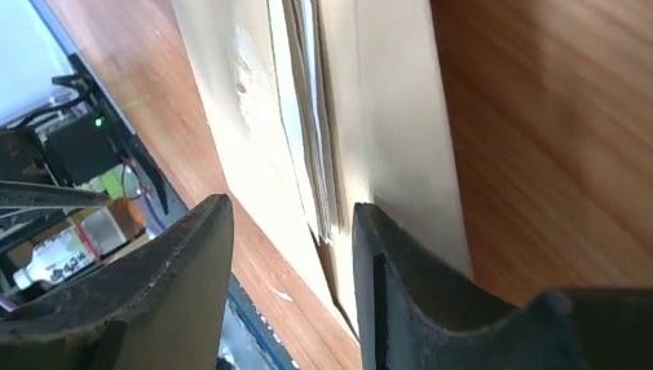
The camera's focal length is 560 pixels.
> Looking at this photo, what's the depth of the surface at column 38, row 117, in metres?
0.547 metres
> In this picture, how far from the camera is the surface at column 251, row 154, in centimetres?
20.6 centimetres
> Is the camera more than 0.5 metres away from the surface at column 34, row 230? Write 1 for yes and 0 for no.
1
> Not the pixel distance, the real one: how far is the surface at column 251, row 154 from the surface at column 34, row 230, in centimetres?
89.4 centimetres
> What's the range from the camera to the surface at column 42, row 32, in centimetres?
77.3 centimetres
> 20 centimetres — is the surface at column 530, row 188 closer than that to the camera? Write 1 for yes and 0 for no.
1
